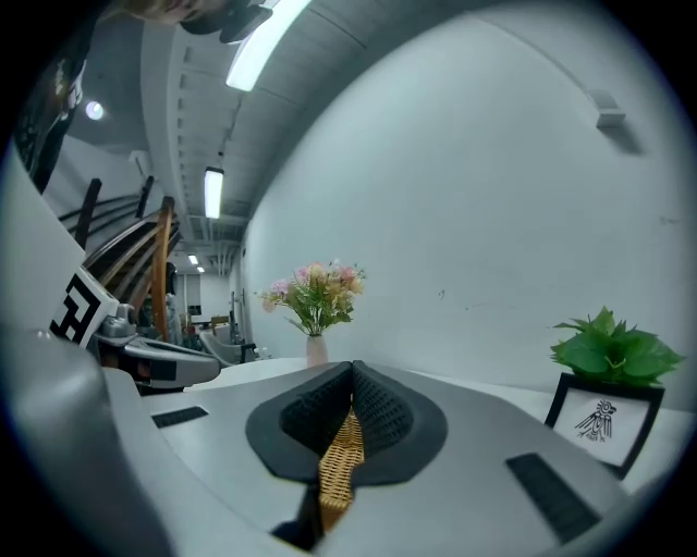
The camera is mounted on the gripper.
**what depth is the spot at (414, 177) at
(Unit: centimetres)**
I'd say 42.4 centimetres.

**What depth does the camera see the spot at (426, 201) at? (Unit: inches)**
15.9 inches or so.

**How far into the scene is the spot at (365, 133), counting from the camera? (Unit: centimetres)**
I'd say 56.6 centimetres.

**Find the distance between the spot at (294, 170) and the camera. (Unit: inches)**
Depth: 43.2 inches.

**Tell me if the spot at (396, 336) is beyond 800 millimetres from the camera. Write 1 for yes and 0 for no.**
0

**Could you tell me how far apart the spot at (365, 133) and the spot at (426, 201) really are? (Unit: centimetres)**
approx 46.7 centimetres

